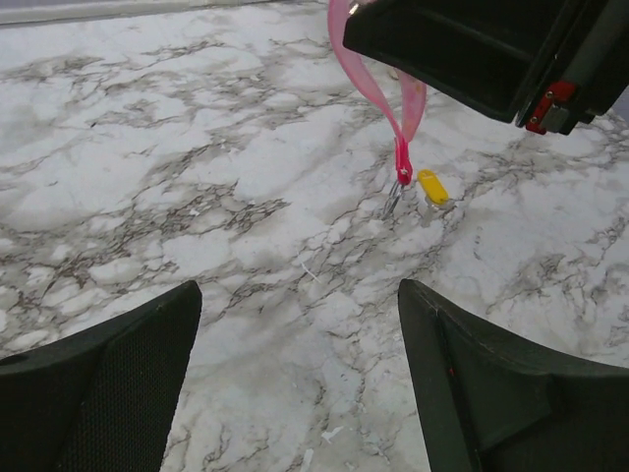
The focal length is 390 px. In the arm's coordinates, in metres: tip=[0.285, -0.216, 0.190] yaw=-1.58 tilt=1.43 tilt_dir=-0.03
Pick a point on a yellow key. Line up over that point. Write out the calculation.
Yellow key: pixel (428, 181)
Going straight down, the gripper lands at: (264, 384)
Gap right in the picture ≈ 0.169 m
Gap up in the picture ≈ 0.223 m
Picture right, in the arm's axes = (cos(yaw), sin(yaw)) = (cos(-1.58), sin(-1.58)) = (-0.009, -1.000)
Picture up, in the arm's axes = (-sin(yaw), cos(yaw)) = (1.000, -0.009)
Move = gap right × picture right + gap up × picture up = 0.169 × (-0.009, -1.000) + 0.223 × (1.000, -0.009) = (0.221, -0.171) m
New position = tip + move = (0.285, -0.216) + (0.221, -0.171) = (0.506, -0.387) m
Distance to move = √(0.221² + (-0.171)²) = 0.279 m
Lined up before moving (within 0.02 m)? 0.279 ≥ 0.02, so no
